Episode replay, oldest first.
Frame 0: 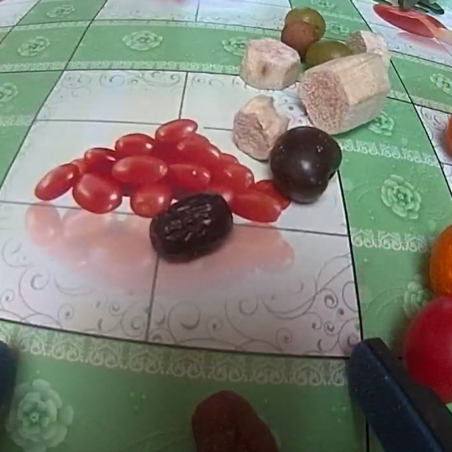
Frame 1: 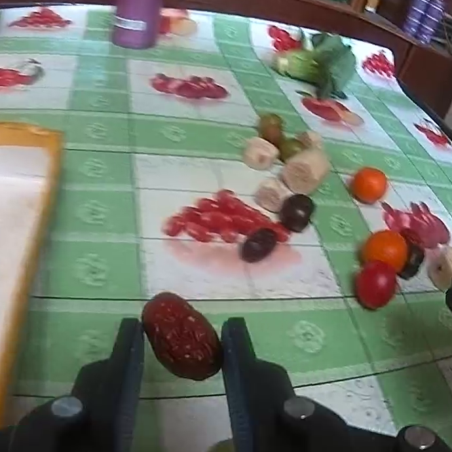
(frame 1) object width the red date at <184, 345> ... 0.019 m
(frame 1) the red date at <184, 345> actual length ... 0.031 m
